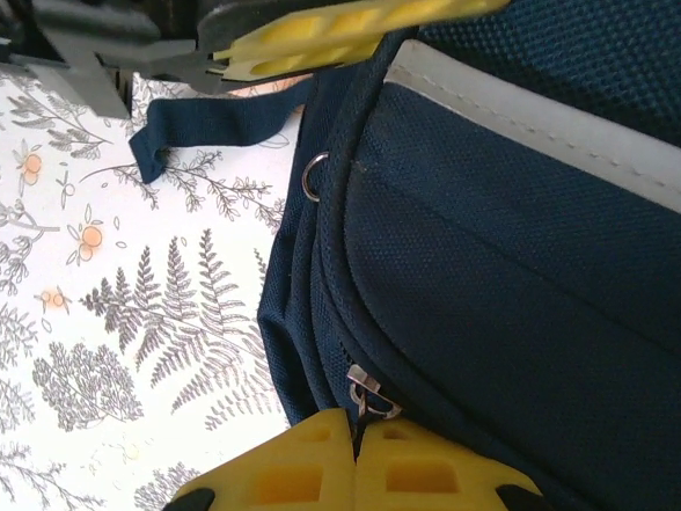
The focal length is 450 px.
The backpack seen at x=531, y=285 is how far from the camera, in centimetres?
Roughly 7.7 cm.
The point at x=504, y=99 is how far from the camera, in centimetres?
Roughly 8.0 cm.
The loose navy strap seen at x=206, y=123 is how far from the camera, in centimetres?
Roughly 22.3 cm.
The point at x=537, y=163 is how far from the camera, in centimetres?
Roughly 7.7 cm.
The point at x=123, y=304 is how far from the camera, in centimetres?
Roughly 24.9 cm.
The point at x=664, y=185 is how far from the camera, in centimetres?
Roughly 6.9 cm.
